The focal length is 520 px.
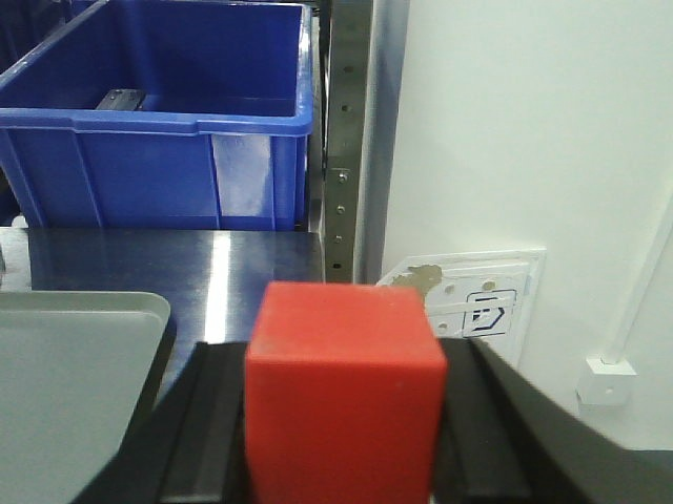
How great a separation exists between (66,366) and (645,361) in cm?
105.6

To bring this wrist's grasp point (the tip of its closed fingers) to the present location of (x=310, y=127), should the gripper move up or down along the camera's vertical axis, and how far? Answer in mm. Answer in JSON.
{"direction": "up", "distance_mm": 142}

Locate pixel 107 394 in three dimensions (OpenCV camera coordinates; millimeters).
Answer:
(-166, 117, 383)

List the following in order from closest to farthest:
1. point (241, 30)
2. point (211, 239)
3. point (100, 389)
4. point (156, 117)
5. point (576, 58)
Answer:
point (100, 389), point (156, 117), point (211, 239), point (576, 58), point (241, 30)

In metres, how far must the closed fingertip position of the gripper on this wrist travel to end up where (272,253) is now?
0.452

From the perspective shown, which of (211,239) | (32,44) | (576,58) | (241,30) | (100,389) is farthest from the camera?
(32,44)

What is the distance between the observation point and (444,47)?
2.392 feet

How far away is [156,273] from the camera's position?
52.8cm

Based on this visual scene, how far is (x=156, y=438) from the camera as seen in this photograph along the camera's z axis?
84 mm

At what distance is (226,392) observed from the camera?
9.7cm

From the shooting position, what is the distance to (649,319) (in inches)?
39.22

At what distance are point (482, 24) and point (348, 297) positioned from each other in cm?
69.5

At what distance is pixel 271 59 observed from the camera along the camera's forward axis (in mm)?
948

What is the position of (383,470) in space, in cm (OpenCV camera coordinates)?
(0.9, 4.4, 9.7)

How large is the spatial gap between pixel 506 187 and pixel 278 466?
0.802 metres

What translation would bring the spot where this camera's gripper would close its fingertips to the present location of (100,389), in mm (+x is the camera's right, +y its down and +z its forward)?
(-173, 84, 267)

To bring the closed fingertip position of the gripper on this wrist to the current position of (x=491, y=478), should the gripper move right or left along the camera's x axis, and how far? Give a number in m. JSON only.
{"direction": "right", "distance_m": 0.023}

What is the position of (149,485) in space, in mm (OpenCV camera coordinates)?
(-26, 36, 74)

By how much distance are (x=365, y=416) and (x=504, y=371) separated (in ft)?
0.094

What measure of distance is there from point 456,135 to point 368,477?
29.13 inches

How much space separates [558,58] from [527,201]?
224 mm

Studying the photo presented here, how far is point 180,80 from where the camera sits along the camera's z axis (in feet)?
3.135

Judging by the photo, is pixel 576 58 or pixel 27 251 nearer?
pixel 27 251

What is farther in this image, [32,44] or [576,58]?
[32,44]

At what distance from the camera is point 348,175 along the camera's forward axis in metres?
0.729

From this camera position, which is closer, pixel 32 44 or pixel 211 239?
pixel 211 239

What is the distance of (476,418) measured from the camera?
0.090 meters
